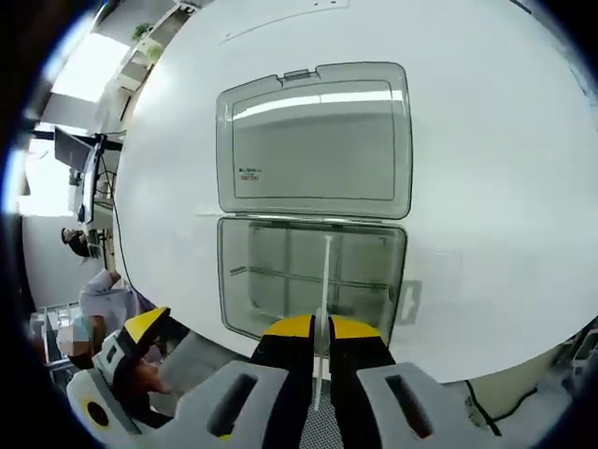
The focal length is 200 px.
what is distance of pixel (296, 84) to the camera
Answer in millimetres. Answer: 127 mm
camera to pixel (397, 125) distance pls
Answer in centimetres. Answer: 11.8 cm
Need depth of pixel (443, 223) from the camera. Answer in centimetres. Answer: 15.7 cm
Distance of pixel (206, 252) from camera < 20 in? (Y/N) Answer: Y
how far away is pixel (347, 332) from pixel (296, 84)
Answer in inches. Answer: 6.8 in
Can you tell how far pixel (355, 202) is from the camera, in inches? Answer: 5.7 in
